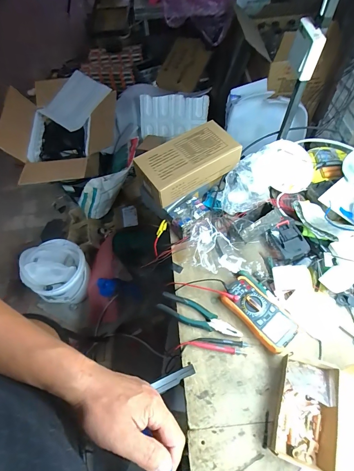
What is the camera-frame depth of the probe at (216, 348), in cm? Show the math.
Opposite edges: (187, 343), (245, 354)
Physical size parallel to the image plane ≈ 13.1 cm
Apparent size = √((245 − 187)² + (354 − 343)²) = 59 px
Focal length ≈ 280 px
Distance = focal length × physical size ÷ apparent size = 280 × 13.1 ÷ 59 = 62.2 cm
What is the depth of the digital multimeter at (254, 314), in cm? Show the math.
Opposite edges: (229, 284), (289, 343)
Physical size parallel to the image plane ≈ 19.1 cm
Apparent size = √((289 − 229)² + (343 − 284)²) = 84 px
Distance = focal length × physical size ÷ apparent size = 280 × 19.1 ÷ 84 = 63.7 cm
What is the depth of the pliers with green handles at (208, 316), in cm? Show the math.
Opposite edges: (160, 303), (243, 336)
Physical size parallel to the image plane ≈ 20.5 cm
Apparent size = √((243 − 160)² + (336 − 303)²) = 89 px
Distance = focal length × physical size ÷ apparent size = 280 × 20.5 ÷ 89 = 64.5 cm
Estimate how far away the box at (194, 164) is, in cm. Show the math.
Opposite edges: (144, 186), (233, 138)
Physical size parallel to the image plane ≈ 26.9 cm
Apparent size = √((233 − 144)² + (186 − 138)²) = 101 px
Distance = focal length × physical size ÷ apparent size = 280 × 26.9 ÷ 101 = 74.6 cm
